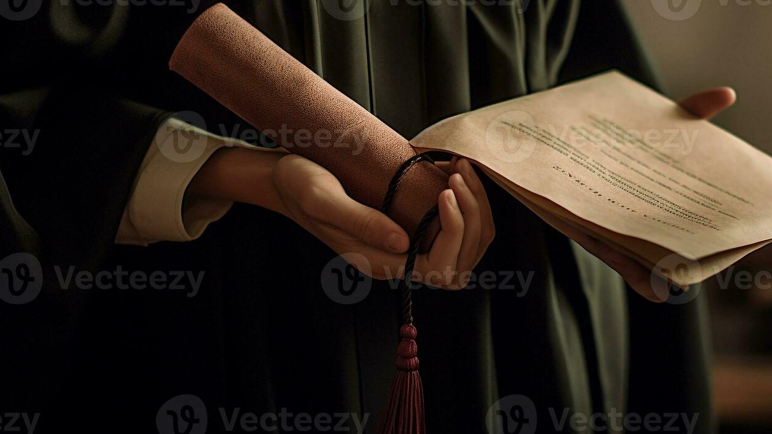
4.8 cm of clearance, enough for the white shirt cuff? no
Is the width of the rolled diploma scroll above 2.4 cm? yes
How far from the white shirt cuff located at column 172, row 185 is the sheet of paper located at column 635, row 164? 35 cm
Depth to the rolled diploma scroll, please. 54 cm
